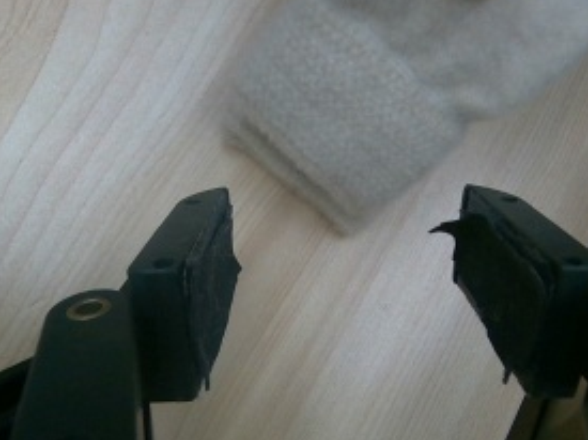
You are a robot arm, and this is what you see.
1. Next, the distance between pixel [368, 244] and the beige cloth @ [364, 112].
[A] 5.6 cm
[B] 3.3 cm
A
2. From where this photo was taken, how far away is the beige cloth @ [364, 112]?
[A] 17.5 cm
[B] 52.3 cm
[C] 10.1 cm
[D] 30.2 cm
A
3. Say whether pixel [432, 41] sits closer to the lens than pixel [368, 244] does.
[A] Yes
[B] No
A
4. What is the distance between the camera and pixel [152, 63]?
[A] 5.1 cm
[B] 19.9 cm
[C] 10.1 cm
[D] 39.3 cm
B
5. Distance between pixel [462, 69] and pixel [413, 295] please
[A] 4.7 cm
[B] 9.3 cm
B
